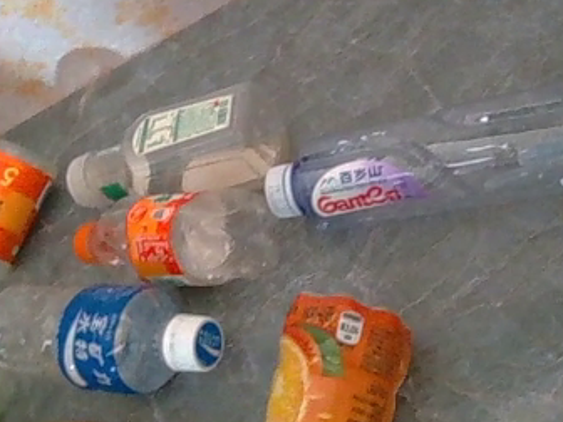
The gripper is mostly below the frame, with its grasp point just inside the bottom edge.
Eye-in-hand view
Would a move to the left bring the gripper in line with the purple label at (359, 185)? nope
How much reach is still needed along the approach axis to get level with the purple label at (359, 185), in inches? 9.6 inches
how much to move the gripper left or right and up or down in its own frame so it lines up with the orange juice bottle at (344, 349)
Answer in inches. right: 0.9 inches, down: 5.2 inches
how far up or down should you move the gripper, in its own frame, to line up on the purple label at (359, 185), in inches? down: 3.5 inches
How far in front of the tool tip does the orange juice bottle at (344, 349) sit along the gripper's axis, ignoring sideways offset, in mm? 162 millimetres
